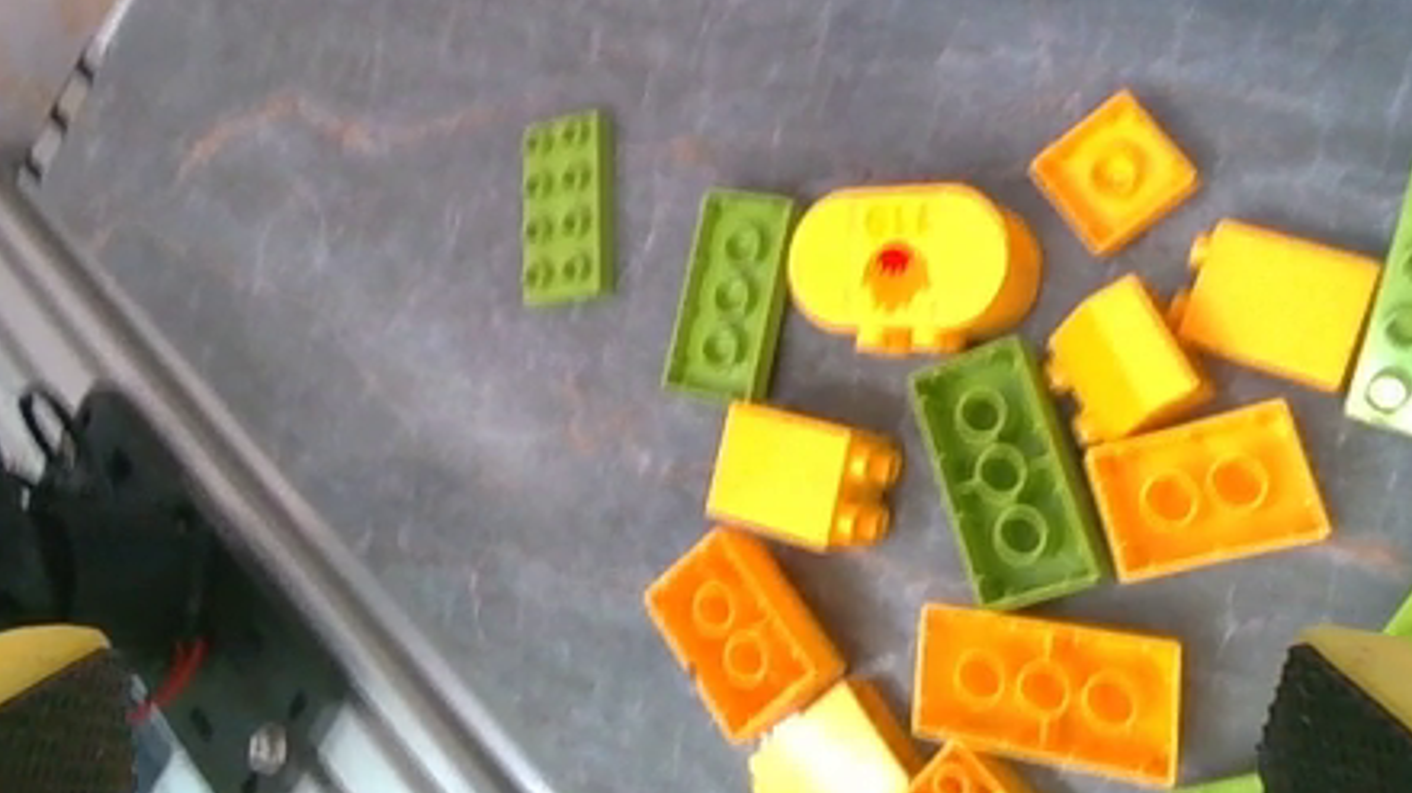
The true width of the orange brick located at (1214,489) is 3.2 cm.
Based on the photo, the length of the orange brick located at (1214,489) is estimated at 4.9 cm.
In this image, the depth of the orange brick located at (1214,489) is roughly 29.5 cm.
